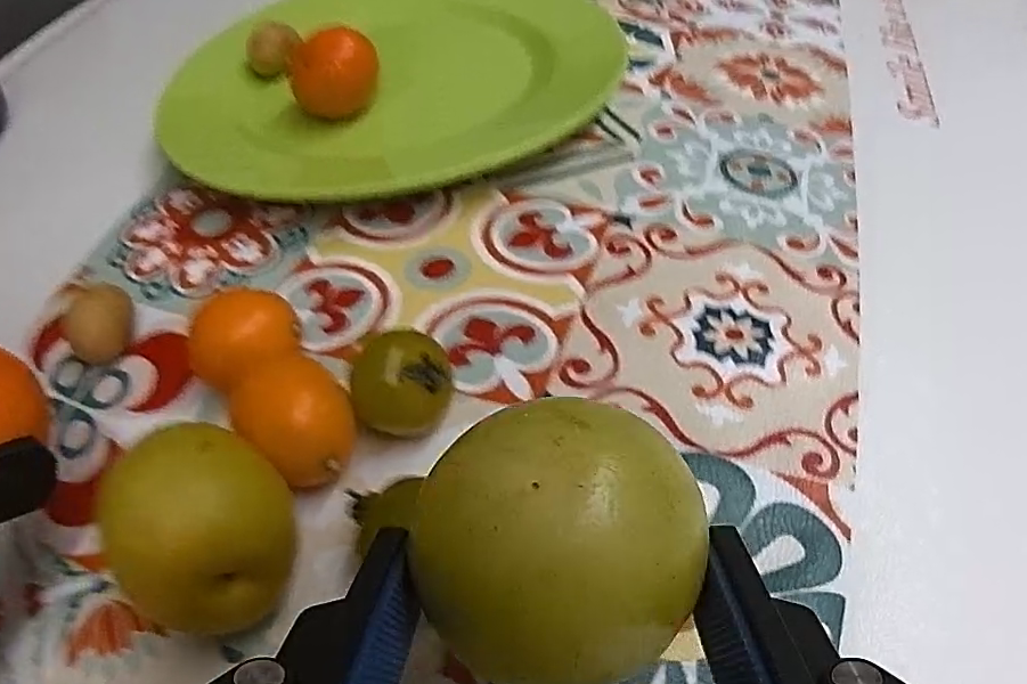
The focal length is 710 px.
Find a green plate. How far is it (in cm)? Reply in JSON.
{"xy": [498, 65], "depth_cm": 31.2}
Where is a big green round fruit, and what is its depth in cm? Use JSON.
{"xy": [555, 554], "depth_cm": 9.2}
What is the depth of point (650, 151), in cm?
28.0
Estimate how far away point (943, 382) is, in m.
0.21
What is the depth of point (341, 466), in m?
0.17
